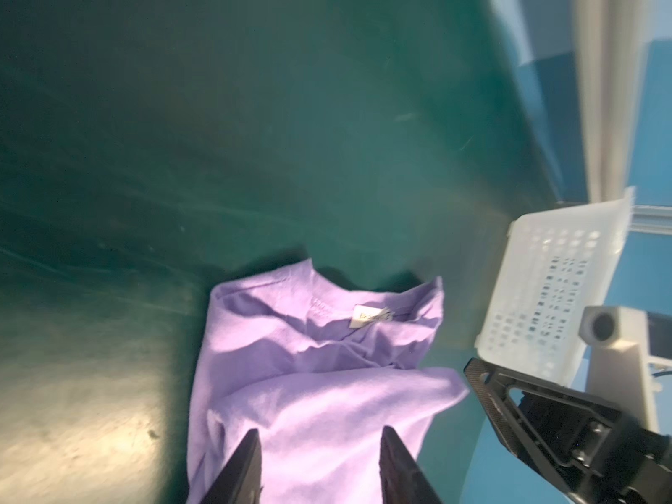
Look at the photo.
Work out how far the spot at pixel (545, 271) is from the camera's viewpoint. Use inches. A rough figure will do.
approximately 14 in

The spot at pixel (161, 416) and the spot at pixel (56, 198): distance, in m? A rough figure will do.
approximately 0.09 m

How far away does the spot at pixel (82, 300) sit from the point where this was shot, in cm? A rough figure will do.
approximately 9 cm

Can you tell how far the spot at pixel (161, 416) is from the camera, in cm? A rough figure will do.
approximately 12 cm

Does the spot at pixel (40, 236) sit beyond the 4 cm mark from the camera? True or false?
true

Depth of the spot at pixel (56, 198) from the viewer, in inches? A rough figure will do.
approximately 3 in

